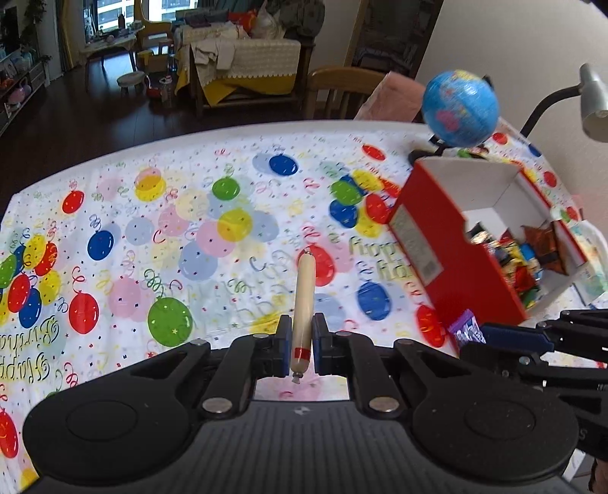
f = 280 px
- What is the distance between the camera and the spot at (349, 291)? Answer in inches.
- Close to 12 inches.
- So how far away from us is the spot at (474, 62) in this picture? Answer in inches.
- Close to 29 inches.
- What's the range from the camera to the spot at (409, 257)? Answer in inches.
- About 13 inches from the camera.
- Tell me the distance from the viewpoint to the spot at (495, 140). Answer in inches.
- Close to 24 inches.
- Less than 29 inches from the camera: is that where the spot at (108, 127) is?
- No
- the camera and the spot at (179, 276) less than 7 inches apart?
- No
- Depth reading at the spot at (364, 106)? Answer in inches.
- Maybe 32 inches.
